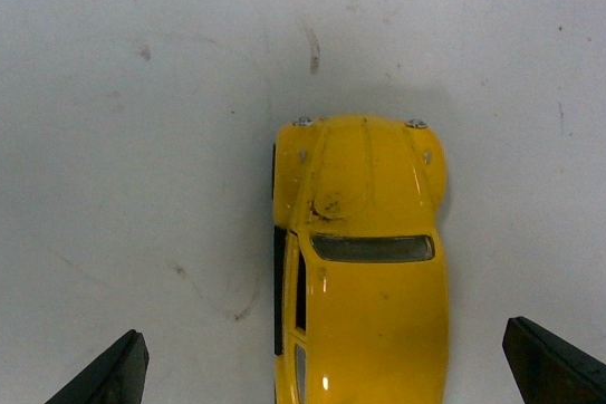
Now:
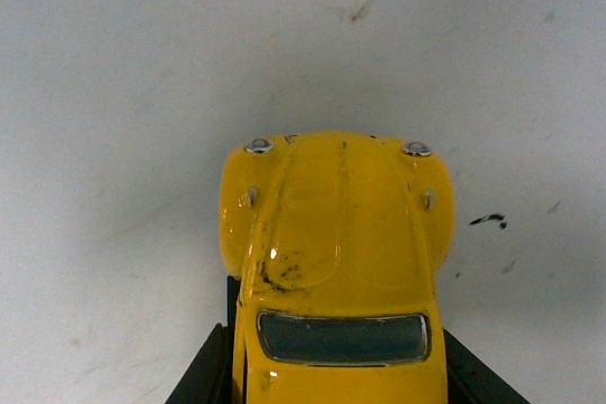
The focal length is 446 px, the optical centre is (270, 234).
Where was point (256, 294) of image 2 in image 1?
moved
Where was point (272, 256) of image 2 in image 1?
moved
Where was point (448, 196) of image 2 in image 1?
moved
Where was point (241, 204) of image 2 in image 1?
moved
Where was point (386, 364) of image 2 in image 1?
moved
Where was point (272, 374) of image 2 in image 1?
moved
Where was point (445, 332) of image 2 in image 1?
on the gripper
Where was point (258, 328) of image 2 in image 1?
moved
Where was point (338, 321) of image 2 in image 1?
moved
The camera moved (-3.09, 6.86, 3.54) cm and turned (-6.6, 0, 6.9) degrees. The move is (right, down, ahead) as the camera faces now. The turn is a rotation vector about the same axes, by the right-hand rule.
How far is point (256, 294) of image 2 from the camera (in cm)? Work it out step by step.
Same point in image 1: it moved, so can't triangulate
Estimated depth ≈ 7.7 cm
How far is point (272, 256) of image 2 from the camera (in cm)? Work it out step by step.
Same point in image 1: it moved, so can't triangulate
Estimated depth ≈ 7.8 cm
